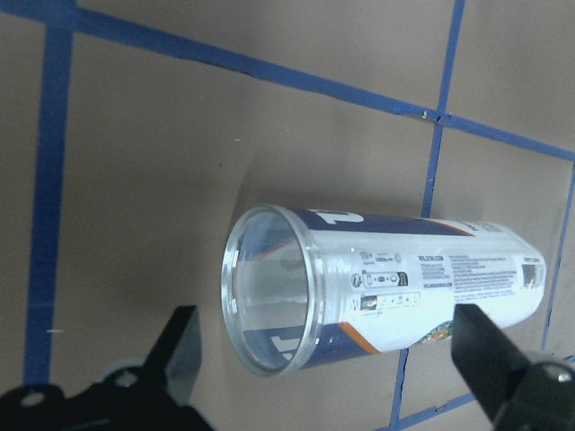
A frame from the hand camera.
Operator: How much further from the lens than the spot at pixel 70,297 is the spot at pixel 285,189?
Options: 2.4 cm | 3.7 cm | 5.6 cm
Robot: 5.6 cm
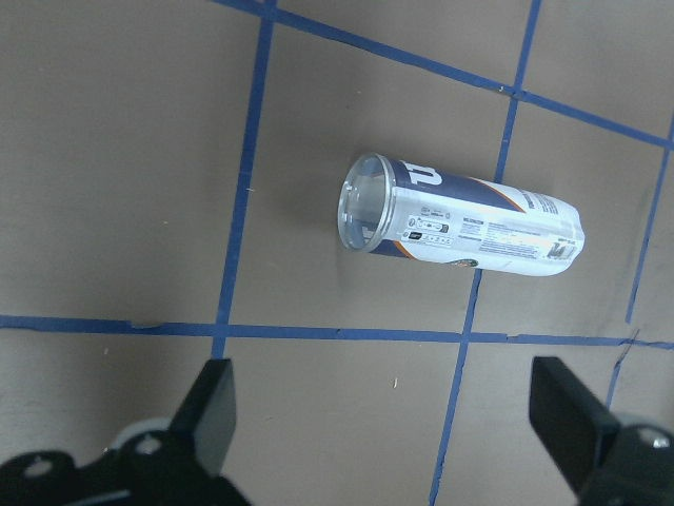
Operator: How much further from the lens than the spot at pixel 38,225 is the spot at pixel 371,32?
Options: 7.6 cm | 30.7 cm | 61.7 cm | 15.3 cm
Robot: 7.6 cm
